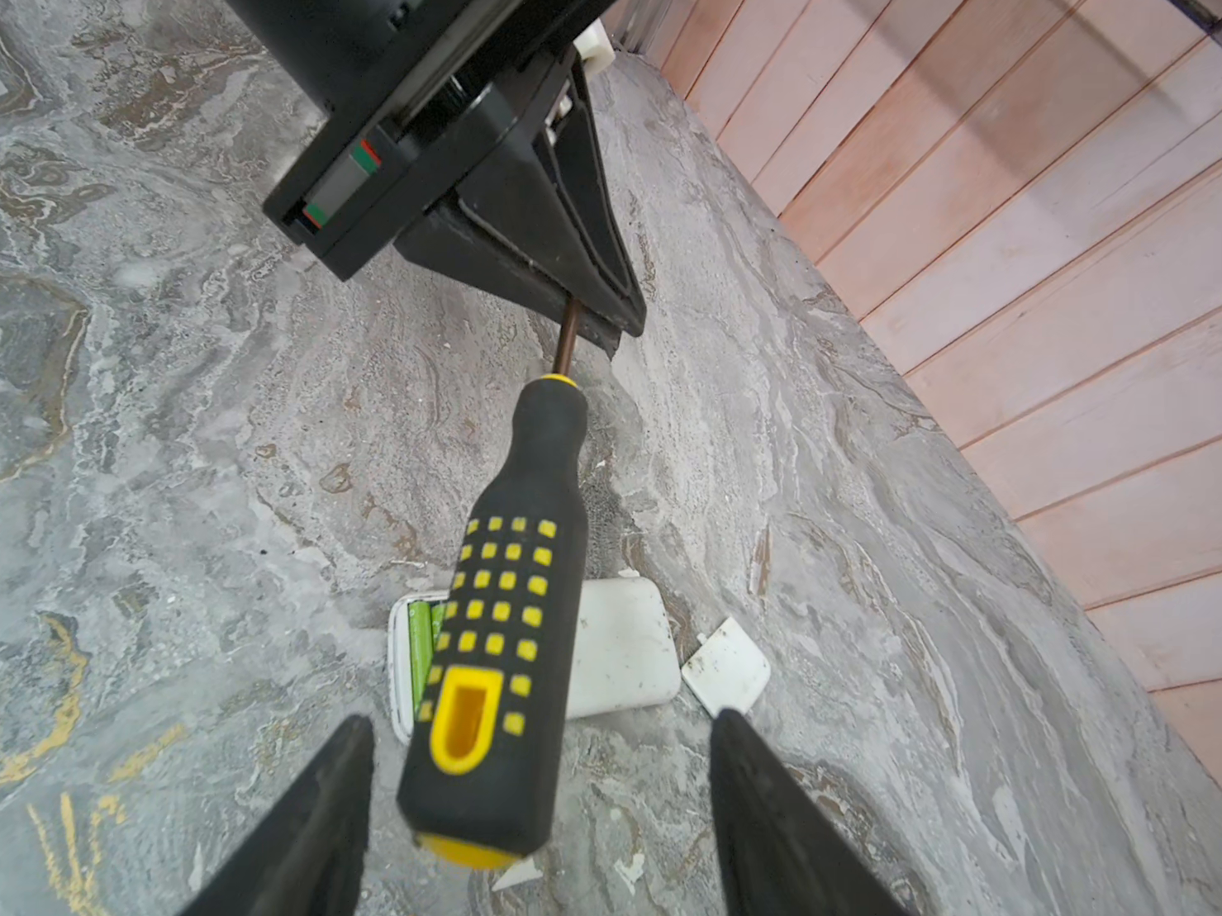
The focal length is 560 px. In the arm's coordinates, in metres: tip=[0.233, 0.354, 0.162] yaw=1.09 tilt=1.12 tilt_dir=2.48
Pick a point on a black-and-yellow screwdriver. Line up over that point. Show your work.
Black-and-yellow screwdriver: pixel (506, 595)
Going straight down, the gripper lands at: (533, 743)
Error right in the picture: about -0.007 m
Error up in the picture: about 0.022 m
Picture right, in the arm's axes = (cos(yaw), sin(yaw)) = (cos(1.09), sin(1.09)) = (0.462, 0.887)
Picture up, in the arm's axes = (-sin(yaw), cos(yaw)) = (-0.887, 0.462)
Move = error right * picture right + error up * picture up = -0.007 * (0.462, 0.887) + 0.022 * (-0.887, 0.462) = (-0.023, 0.004) m
Target = tip + move = (0.233, 0.354) + (-0.023, 0.004) = (0.210, 0.358) m
Distance to move = sqrt((-0.023)^2 + 0.004^2) = 0.023 m
Lined up to begin with (within 0.02 m)? 0.023 >= 0.02, so no
